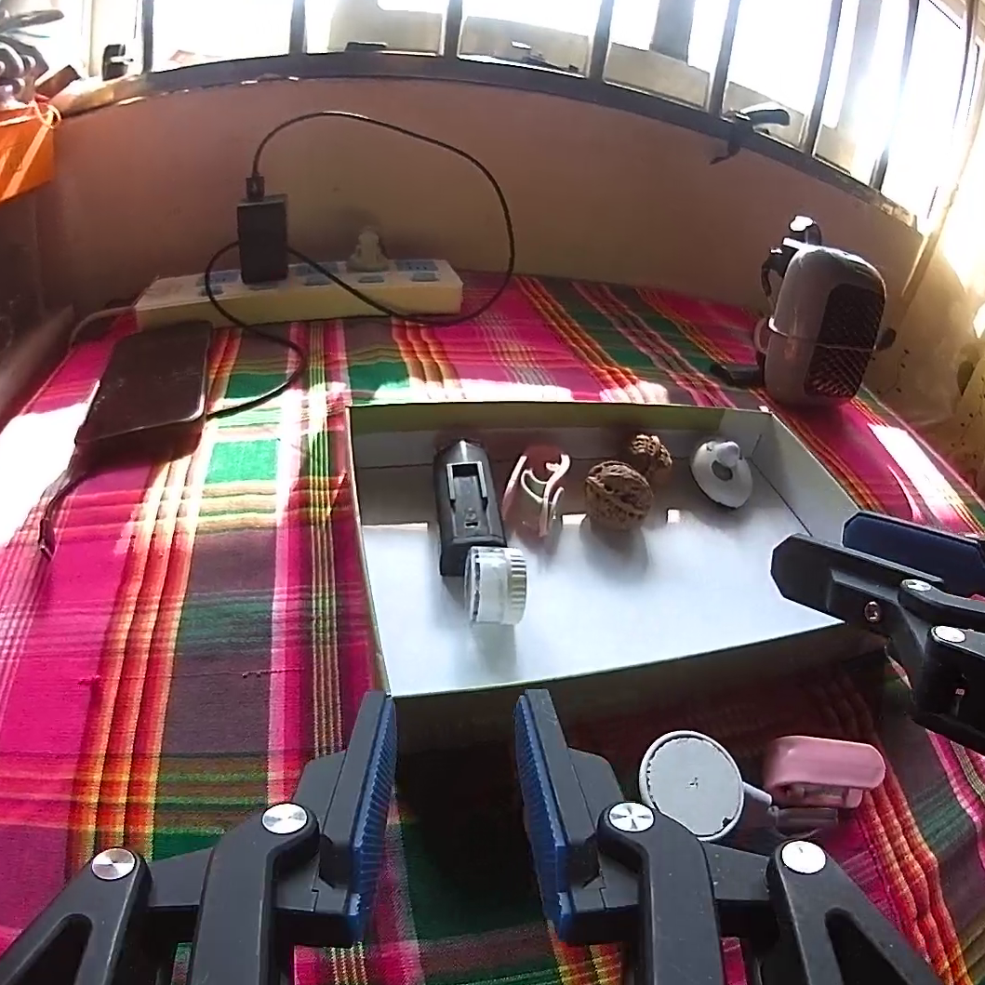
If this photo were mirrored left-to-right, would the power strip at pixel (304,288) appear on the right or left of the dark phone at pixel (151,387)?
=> Left.
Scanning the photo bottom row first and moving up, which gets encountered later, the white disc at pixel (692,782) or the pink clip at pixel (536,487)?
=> The pink clip.
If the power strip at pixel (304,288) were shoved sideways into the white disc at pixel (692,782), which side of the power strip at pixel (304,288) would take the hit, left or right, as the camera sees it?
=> Right.
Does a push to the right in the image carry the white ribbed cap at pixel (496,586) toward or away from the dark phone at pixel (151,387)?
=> Away from.
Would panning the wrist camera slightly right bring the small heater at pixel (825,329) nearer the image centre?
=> Yes.
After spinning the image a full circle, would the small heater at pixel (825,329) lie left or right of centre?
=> Right.
